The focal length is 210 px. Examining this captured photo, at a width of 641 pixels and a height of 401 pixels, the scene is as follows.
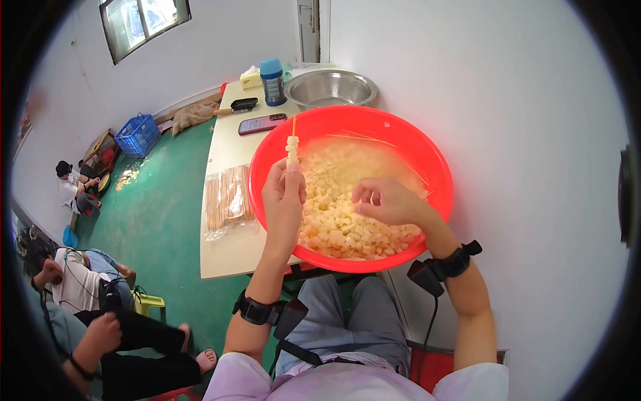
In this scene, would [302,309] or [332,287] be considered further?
[332,287]

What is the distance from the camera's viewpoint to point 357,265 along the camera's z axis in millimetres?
267

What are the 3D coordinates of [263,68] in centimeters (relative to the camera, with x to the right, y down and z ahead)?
(-22.2, -45.9, 61.4)

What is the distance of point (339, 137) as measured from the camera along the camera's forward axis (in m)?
0.509

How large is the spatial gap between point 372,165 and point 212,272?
441 mm

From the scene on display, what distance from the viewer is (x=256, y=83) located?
83.3 centimetres

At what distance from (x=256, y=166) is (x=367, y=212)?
22.3 cm

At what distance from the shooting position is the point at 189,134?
1.934m

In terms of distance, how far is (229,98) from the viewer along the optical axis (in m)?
0.811

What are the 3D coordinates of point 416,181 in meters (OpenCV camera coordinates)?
(0.209, -0.031, 0.440)

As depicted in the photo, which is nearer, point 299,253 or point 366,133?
point 299,253

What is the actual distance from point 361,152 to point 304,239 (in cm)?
26.0

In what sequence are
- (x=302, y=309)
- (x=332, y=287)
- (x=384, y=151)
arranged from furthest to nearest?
(x=332, y=287)
(x=384, y=151)
(x=302, y=309)

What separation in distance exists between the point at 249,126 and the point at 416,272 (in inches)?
25.55

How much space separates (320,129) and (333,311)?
21.06 inches

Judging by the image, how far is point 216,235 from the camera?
0.409 metres

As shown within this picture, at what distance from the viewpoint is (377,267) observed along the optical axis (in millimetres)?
266

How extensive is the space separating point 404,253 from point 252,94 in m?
0.909

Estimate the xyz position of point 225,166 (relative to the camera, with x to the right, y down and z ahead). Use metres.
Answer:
(-0.286, -0.081, 0.532)

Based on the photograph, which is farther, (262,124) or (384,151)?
(262,124)

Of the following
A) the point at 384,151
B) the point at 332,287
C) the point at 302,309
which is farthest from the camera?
the point at 332,287

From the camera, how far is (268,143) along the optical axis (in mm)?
400

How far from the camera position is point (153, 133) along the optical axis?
5.803 feet
